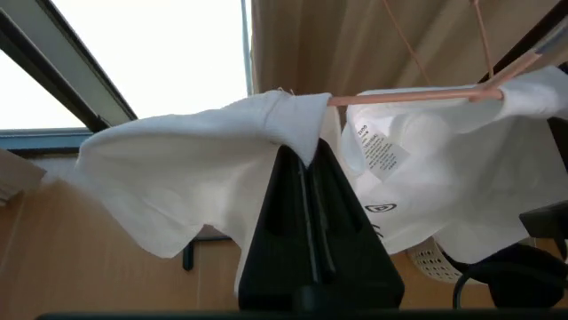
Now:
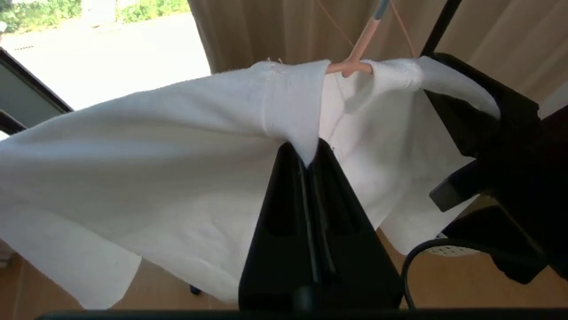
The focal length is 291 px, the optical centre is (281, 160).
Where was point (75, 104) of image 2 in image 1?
[100, 59]
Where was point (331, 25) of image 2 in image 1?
[383, 26]
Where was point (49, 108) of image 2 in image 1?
[74, 59]
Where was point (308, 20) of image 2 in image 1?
[361, 17]
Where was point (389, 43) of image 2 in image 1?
[436, 55]
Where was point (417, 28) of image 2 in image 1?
[469, 45]
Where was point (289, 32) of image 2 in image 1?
[339, 26]
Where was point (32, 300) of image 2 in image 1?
[25, 246]
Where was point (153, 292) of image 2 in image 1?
[146, 260]
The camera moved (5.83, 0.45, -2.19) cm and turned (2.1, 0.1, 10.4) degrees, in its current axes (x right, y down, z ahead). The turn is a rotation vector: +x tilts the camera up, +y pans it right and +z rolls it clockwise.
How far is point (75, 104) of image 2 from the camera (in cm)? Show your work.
Match in image 1: (100, 59)
Lens distortion: small
Without the rotation = (100, 59) rotated by (-2.1, -0.1, -10.4) degrees = (87, 105)
Disparity in x = 87 - 75 = 12 px
Pixels from centre = 87 - 281 = -194 px
Depth = (focal length * move right - pixels from centre * move ahead) / disparity = (291 * 5.83 - (-194) * (-2.19)) / 12 = (1696.53 - 424.86) / 12 = 1271.67 / 12 = 106.0 cm
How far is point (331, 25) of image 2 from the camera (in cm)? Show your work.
Match in image 1: (383, 26)
Lens distortion: small
Without the rotation = (383, 26) rotated by (-2.1, -0.1, -10.4) degrees = (356, 23)
Disparity in x = 356 - 331 = 25 px
Pixels from centre = 356 - 281 = 75 px
Depth = (focal length * move right - pixels from centre * move ahead) / disparity = (291 * 5.83 - 75 * (-2.19)) / 25 = (1696.53 - (-164.25)) / 25 = 1860.78 / 25 = 74.4 cm
